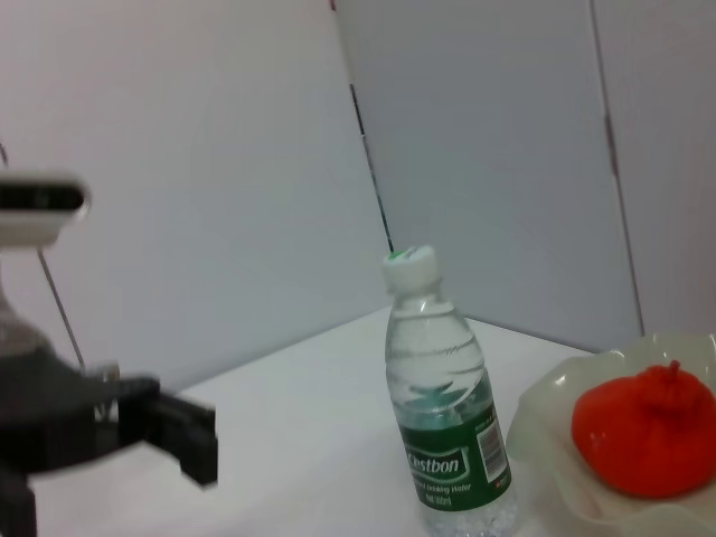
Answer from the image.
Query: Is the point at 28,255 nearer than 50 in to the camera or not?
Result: Yes.
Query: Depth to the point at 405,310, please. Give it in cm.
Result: Approximately 39.0 cm.
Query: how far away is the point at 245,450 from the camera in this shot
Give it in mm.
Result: Approximately 616 mm.
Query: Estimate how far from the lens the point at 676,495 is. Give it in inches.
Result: Approximately 15.6 in.
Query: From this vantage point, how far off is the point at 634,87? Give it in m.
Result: Approximately 0.487 m.
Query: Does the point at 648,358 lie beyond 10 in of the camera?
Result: Yes.
